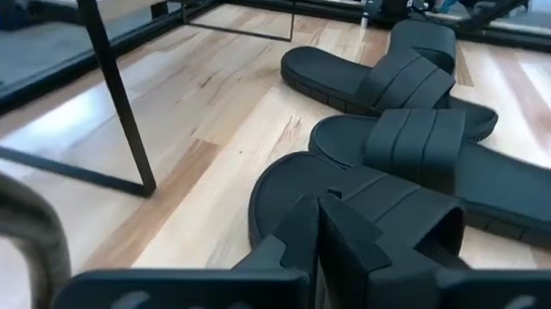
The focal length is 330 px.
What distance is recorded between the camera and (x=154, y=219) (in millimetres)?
257

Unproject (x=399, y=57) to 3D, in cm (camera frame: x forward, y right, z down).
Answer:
(35.6, 13.7, -10.8)

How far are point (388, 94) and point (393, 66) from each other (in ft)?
0.11

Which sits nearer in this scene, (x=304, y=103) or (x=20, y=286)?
(x=20, y=286)

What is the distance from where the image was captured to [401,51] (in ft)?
1.21

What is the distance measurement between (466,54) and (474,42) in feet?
0.28

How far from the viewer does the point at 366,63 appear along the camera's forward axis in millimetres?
505

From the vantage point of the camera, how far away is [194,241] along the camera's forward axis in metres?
0.24

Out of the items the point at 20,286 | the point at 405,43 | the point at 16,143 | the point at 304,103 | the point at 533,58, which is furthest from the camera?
the point at 533,58

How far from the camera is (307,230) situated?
0.244ft

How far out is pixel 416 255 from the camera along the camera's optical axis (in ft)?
0.20

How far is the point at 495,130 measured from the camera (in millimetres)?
369

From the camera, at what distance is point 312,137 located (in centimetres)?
29.8

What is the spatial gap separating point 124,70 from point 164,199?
25.5cm

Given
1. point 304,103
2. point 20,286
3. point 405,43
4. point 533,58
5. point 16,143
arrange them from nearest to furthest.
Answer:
point 20,286 → point 16,143 → point 304,103 → point 405,43 → point 533,58

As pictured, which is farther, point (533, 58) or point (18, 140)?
point (533, 58)

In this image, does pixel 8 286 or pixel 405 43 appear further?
pixel 405 43

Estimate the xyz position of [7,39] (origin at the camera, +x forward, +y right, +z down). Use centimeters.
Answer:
(258.6, -206.4, -89.3)

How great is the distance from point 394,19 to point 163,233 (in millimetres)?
594

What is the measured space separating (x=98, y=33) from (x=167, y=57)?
330mm

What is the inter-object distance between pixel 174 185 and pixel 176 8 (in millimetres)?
461

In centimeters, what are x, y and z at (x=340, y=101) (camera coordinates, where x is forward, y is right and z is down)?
(37.9, 7.6, -6.1)

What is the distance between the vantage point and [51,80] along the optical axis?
15.43 inches
